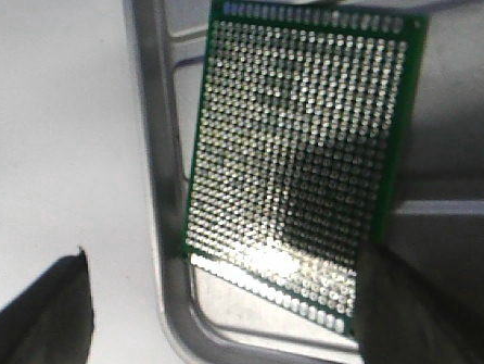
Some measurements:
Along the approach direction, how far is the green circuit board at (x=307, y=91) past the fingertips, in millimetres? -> 33 mm
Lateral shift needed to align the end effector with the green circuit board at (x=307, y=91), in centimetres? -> 2.1 cm right
